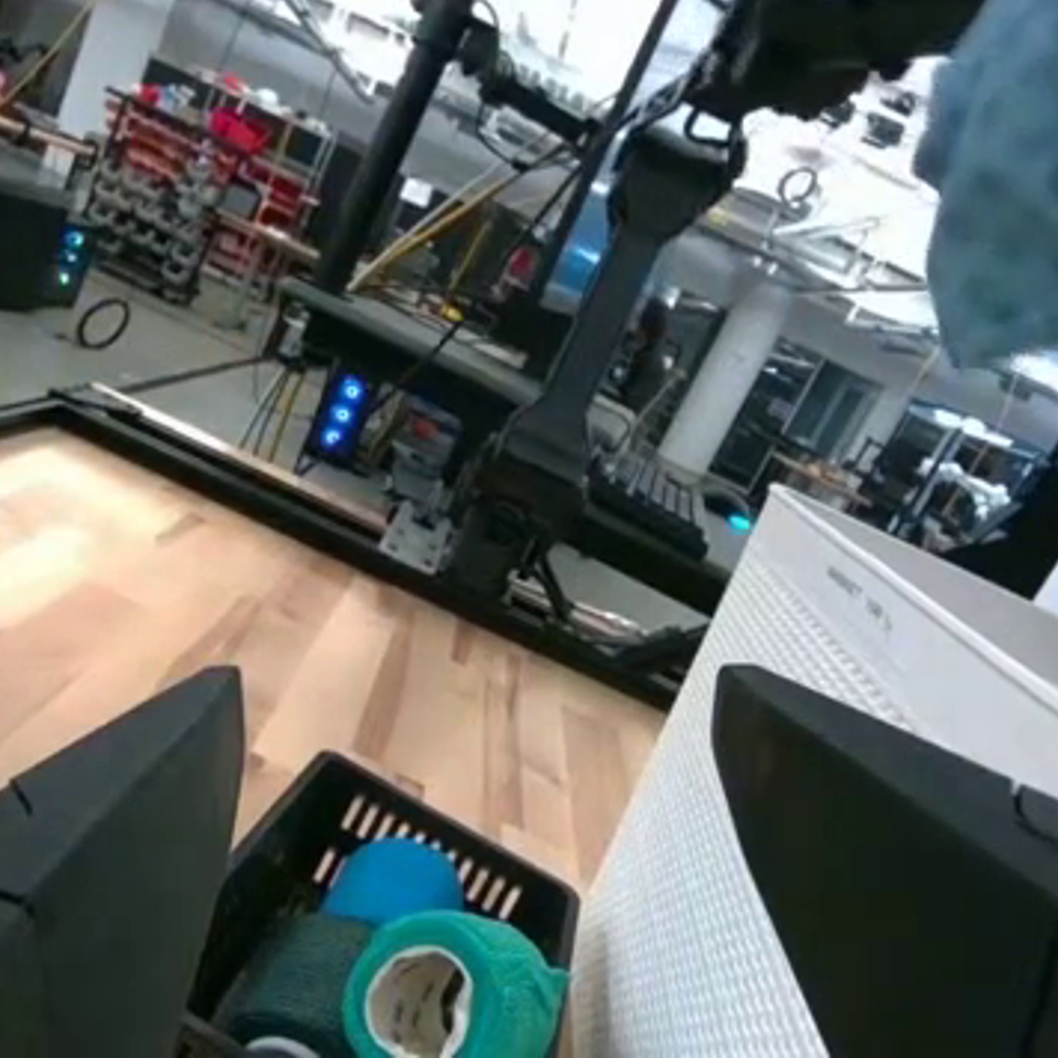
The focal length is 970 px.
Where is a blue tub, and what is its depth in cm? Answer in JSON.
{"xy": [399, 878], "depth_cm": 33.4}
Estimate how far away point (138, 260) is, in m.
5.51
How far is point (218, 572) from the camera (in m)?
0.65
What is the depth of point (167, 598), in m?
0.57
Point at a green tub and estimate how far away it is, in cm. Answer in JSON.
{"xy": [438, 985], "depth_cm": 26.7}
